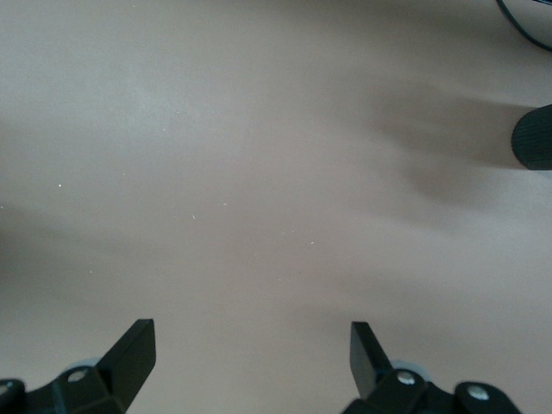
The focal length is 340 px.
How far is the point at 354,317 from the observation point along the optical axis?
0.54 metres

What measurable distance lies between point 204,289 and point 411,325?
0.34 meters

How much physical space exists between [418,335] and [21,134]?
71.4 cm

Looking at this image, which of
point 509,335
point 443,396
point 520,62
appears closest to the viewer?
point 443,396

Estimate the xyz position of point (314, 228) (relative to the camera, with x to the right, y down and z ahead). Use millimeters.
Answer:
(57, 33, 530)

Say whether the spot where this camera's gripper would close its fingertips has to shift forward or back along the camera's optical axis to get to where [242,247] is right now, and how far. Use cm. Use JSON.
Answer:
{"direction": "forward", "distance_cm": 37.1}

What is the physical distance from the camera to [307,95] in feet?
1.67

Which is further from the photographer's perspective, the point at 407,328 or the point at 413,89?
the point at 407,328

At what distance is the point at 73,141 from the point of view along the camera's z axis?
0.52m

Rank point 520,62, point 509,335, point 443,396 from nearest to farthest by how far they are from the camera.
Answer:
point 443,396 → point 520,62 → point 509,335

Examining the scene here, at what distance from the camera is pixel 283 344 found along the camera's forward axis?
0.55m

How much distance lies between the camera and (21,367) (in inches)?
22.13

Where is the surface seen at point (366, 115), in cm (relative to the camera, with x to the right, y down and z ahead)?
(13.5, -14.3, 51.0)

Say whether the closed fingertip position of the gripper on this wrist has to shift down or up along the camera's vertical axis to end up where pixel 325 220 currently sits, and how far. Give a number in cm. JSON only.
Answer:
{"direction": "up", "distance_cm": 4.1}

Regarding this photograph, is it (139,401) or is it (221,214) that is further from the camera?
(139,401)

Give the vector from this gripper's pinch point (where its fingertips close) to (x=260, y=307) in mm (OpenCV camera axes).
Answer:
(-19, 102, 381)

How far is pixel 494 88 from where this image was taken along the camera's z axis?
50.3 cm

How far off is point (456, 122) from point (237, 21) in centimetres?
36.7

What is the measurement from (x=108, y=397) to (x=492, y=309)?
0.60 meters

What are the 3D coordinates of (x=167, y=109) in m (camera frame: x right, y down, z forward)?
(-0.171, -0.152, 0.514)

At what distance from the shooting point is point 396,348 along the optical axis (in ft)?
1.80

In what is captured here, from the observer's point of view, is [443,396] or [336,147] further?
[336,147]

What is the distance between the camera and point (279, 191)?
20.64 inches

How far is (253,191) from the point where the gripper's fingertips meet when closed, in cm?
37.2

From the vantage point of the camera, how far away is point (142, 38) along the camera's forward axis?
0.50 metres

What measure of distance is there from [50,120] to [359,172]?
1.607ft

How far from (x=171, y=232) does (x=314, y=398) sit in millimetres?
367
